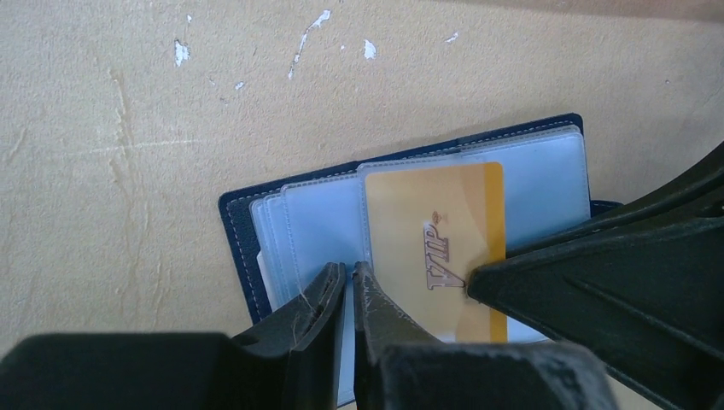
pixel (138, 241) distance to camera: 14 cm
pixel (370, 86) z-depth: 15 cm
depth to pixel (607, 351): 13 cm
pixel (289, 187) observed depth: 14 cm
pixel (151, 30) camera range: 13 cm
